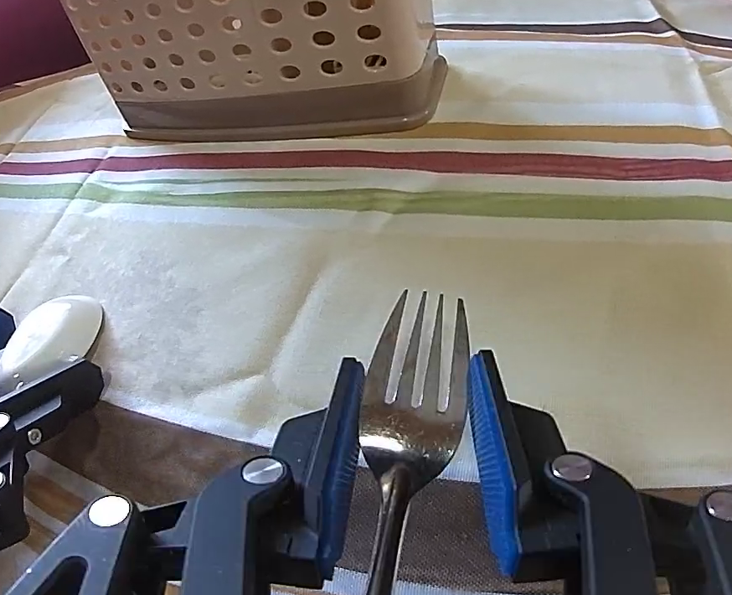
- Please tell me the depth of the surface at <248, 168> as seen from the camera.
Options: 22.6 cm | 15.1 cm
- 22.6 cm
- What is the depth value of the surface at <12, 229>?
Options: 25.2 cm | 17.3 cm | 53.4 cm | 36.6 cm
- 25.2 cm
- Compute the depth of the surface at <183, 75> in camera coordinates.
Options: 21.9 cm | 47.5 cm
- 21.9 cm
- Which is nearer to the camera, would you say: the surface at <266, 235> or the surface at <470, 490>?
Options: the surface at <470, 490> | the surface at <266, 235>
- the surface at <470, 490>
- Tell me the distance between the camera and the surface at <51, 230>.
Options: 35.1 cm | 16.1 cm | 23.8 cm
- 23.8 cm
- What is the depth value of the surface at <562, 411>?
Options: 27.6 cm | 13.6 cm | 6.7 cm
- 13.6 cm
